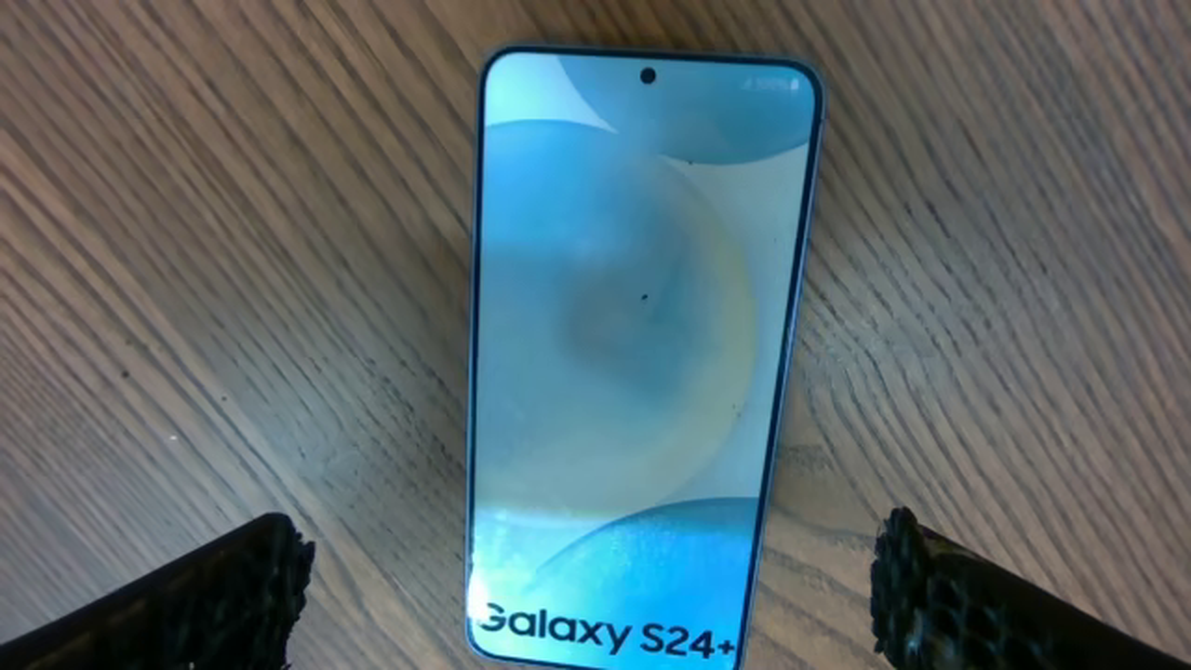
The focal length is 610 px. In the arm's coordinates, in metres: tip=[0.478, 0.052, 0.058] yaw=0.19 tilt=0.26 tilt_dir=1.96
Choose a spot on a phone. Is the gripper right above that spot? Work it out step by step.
Phone: at (633, 335)
Going straight down, the gripper lands at: (605, 428)
Error right in the image ≈ 0.006 m
Error up in the image ≈ 0.023 m
Image right, in the arm's axes = (cos(yaw), sin(yaw)) = (cos(0.19), sin(0.19)) = (0.982, 0.189)
Image up, in the arm's axes = (-sin(yaw), cos(yaw)) = (-0.189, 0.982)
Move = error right × image right + error up × image up = 0.006 × (0.982, 0.189) + 0.023 × (-0.189, 0.982) = (0.002, 0.024) m
Target = tip + move = (0.478, 0.052) + (0.002, 0.024) = (0.480, 0.076) m
Length of the move = √(0.002² + 0.024²) = 0.024 m
Lined up (within 0.02 m)? 0.024 ≥ 0.02, so no
